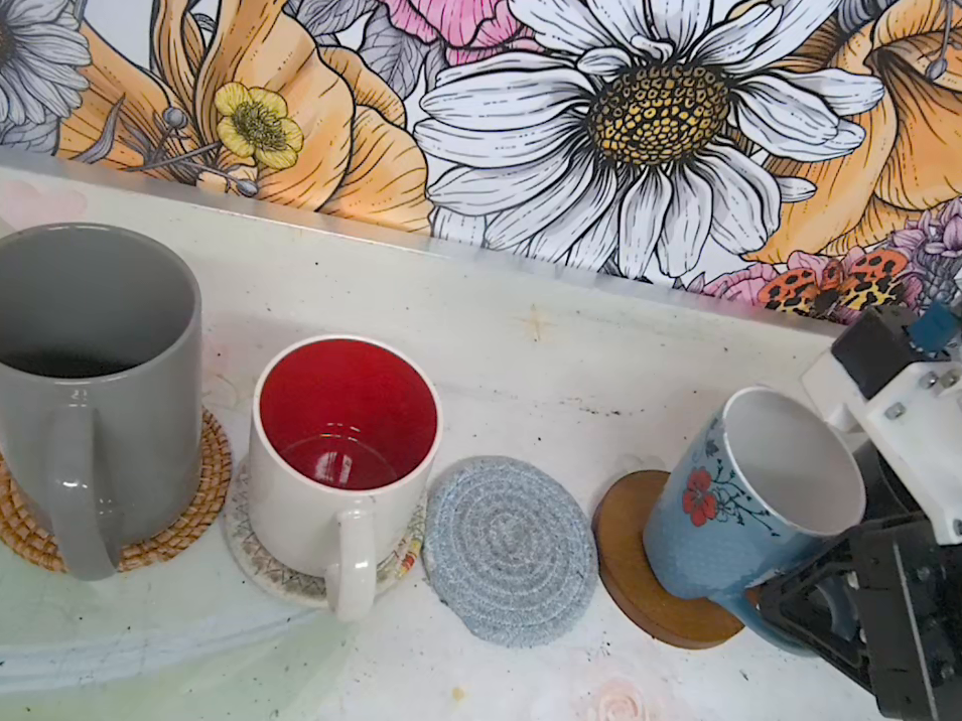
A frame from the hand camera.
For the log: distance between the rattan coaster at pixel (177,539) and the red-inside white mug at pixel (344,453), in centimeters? 8.8
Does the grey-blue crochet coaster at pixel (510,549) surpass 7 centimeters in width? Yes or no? yes
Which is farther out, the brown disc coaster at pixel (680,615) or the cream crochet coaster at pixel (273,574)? brown disc coaster
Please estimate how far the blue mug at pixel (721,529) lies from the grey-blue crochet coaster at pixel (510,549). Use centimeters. 11.8
